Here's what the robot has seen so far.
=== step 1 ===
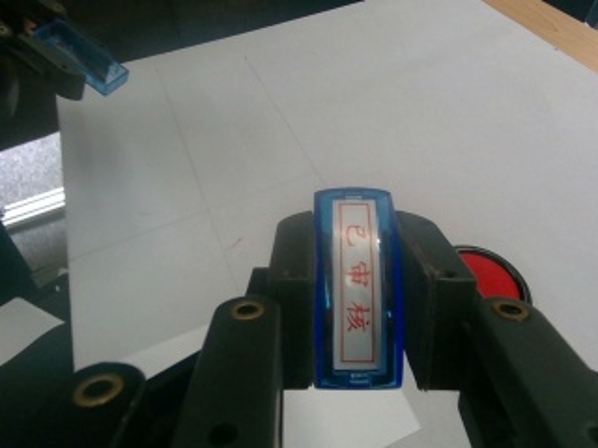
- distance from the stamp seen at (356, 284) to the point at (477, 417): 32 millimetres.
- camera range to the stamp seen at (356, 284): 84 millimetres.
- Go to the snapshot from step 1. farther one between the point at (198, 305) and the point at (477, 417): The point at (198, 305).
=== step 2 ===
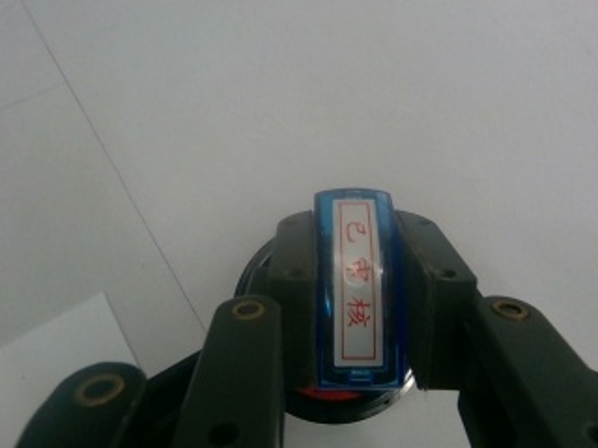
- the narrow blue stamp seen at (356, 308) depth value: 81 millimetres.
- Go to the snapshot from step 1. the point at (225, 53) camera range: 453 millimetres.
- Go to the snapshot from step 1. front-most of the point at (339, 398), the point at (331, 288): The point at (331, 288).
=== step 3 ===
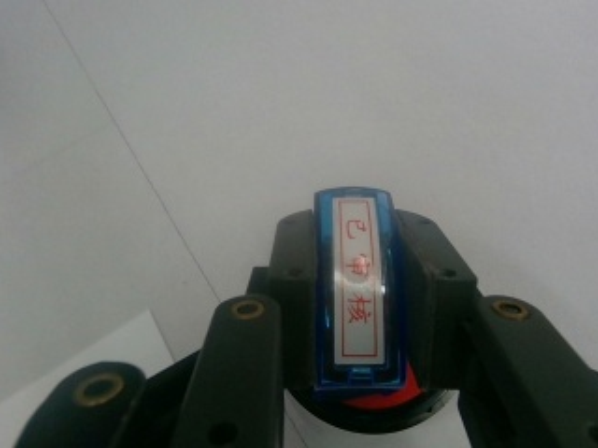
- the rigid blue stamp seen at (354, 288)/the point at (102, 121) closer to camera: The rigid blue stamp seen at (354, 288).
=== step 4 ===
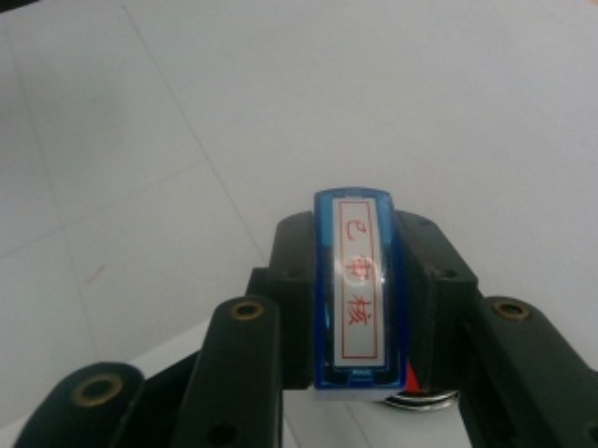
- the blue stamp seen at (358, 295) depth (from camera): 82 millimetres.
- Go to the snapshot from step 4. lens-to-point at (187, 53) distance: 304 millimetres.
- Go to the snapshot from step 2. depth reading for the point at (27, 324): 146 millimetres.
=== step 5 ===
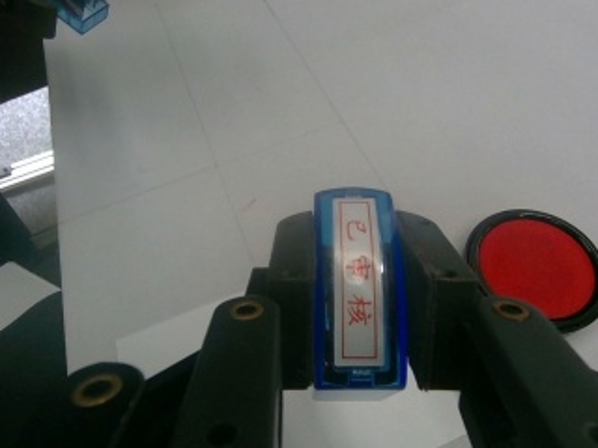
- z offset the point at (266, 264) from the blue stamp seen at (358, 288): 150 millimetres.
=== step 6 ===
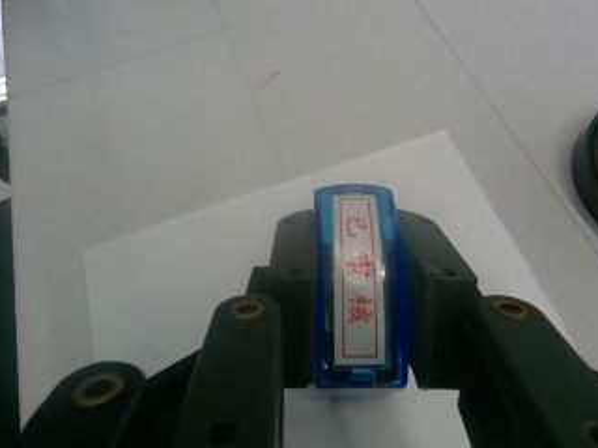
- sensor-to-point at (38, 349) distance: 143 millimetres.
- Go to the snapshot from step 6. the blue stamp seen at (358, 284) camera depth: 80 millimetres.
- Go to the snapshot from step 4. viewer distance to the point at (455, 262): 79 millimetres.
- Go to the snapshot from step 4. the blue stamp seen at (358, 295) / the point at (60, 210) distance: 223 millimetres.
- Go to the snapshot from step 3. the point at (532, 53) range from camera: 190 millimetres.
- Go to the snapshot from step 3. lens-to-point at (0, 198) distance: 187 millimetres.
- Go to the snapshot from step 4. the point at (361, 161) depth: 237 millimetres.
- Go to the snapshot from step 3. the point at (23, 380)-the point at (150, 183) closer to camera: The point at (23, 380).
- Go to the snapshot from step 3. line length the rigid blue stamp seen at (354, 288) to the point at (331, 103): 128 millimetres.
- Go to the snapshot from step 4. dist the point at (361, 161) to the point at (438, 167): 44 millimetres.
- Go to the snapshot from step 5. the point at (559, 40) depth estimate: 303 millimetres.
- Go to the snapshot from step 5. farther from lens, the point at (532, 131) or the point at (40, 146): The point at (40, 146).
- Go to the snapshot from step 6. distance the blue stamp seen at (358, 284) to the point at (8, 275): 170 millimetres.
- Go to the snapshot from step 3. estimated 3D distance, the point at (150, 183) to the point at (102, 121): 46 millimetres.
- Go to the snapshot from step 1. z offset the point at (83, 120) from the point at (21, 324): 78 millimetres.
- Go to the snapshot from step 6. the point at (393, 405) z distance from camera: 123 millimetres.
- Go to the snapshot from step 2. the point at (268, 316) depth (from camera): 70 millimetres.
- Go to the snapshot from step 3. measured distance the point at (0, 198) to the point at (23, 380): 83 millimetres.
